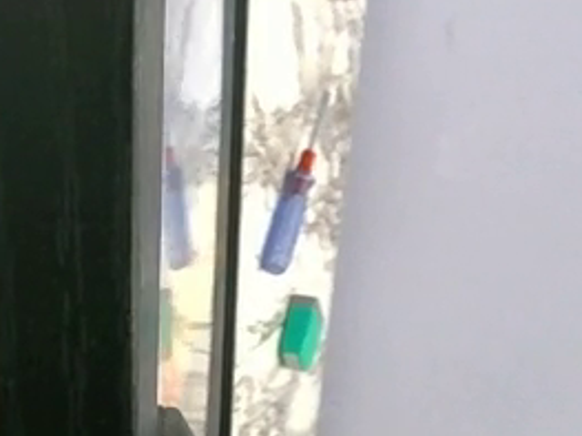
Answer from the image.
Q1. Which is closer to the camera if you compare the surface at <456, 392> and the surface at <43, 138>?
A1. the surface at <43, 138>

Q2. Report the depth value at the surface at <346, 91>. Give it in millimetres.
A2. 820 mm

Q3. Using depth, how far is the surface at <52, 248> from the surface at <244, 346> (millimetres)?
A3. 524 mm

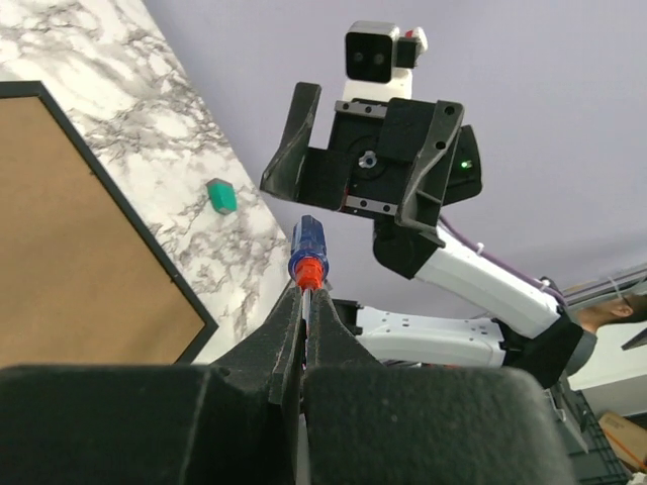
Q4. Which is closer to the camera if you compare the surface at <48, 350> and the surface at <268, 22>?
A4. the surface at <48, 350>

Q5. Report the depth value at the surface at <219, 111>. Give it in millimetres.
A5. 767 mm

Q6. Using depth, how far is the surface at <268, 22> from the surface at <219, 111> (millimetres)?
A6. 184 mm

